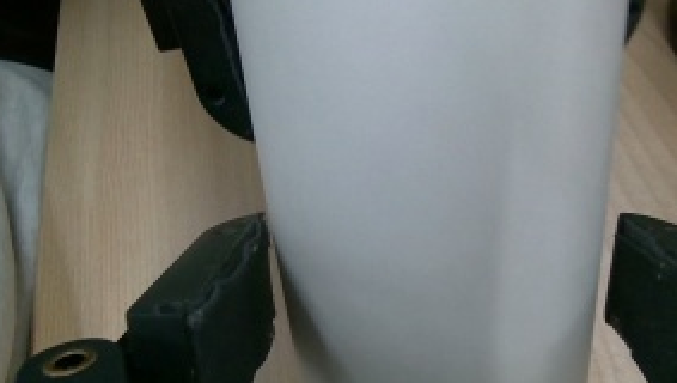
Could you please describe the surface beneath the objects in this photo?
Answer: It is a light brown surface with a wood grain.
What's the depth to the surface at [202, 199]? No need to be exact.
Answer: The camera is 8in from the surface at [202, 199].
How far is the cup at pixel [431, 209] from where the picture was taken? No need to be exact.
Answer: Roughly 3in from the viewpoint.
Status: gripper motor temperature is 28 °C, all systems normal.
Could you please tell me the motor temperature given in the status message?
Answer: The gripper motor temperature is 28 °C.
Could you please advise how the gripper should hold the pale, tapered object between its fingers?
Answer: Gently, without squeezing hard.
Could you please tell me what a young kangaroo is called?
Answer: A joey.
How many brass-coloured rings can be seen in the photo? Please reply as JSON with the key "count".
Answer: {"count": 1}
